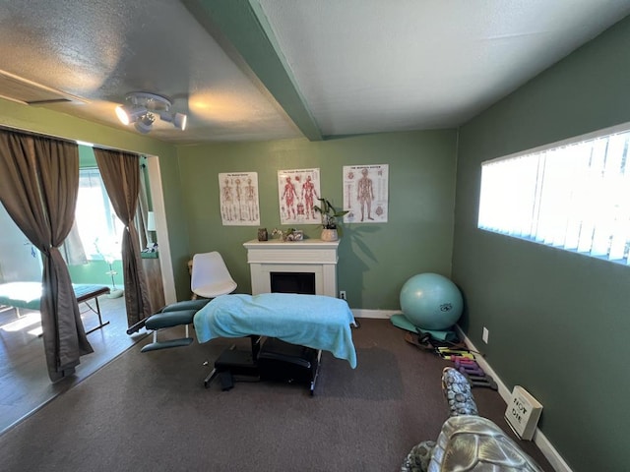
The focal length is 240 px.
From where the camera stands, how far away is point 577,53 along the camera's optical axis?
4.12ft

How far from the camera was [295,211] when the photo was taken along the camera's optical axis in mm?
3229

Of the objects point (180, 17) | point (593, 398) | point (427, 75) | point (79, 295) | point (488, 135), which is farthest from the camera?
point (79, 295)

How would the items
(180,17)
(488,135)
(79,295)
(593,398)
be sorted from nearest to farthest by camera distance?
1. (180,17)
2. (593,398)
3. (488,135)
4. (79,295)

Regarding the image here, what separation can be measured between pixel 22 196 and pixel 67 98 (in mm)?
870

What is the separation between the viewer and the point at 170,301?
325cm

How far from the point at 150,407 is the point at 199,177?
2.63 meters

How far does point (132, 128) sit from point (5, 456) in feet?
8.80

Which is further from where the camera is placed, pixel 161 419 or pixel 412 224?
pixel 412 224

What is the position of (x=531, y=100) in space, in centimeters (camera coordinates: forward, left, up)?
(160, -142, 89)

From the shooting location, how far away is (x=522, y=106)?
1.68m

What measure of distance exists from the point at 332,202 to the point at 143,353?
2667 mm

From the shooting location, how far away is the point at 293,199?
3.20 meters

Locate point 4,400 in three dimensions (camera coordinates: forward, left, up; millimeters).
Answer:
(1911, 2434, -1292)

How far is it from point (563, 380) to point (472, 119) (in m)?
2.25

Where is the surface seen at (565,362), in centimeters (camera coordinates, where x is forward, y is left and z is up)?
(133, -137, -69)

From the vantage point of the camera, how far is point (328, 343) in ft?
6.13

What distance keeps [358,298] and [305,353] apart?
1.37m

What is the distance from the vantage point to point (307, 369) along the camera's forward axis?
6.31 feet

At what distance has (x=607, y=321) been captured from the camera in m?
1.11

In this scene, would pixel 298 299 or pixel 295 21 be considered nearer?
pixel 295 21

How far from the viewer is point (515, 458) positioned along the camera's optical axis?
918 millimetres

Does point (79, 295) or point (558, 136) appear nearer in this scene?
point (558, 136)
